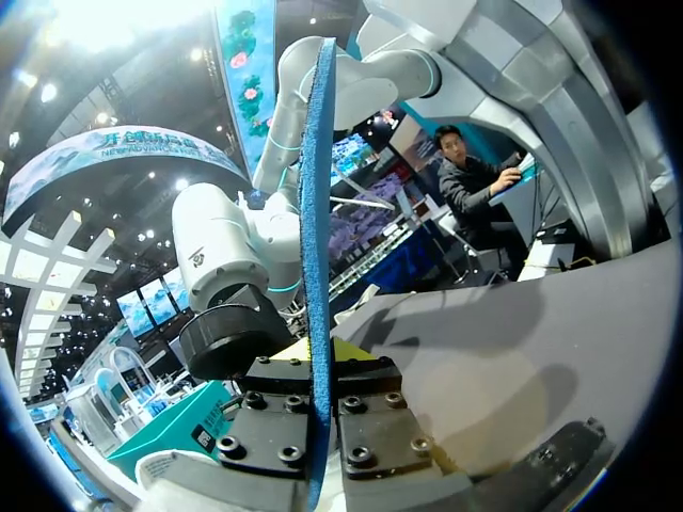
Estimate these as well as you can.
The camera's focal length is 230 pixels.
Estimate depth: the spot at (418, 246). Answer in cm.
It's roughly 256.3 centimeters from the lens.
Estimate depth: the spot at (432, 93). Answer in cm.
Estimated at 37.9 centimeters.
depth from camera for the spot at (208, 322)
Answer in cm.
Roughly 12.5 centimeters.
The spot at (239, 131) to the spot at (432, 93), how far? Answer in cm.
Around 499.1 centimeters.
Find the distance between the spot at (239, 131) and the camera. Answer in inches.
About 162.7 inches from the camera.
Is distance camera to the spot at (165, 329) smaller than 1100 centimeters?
Yep
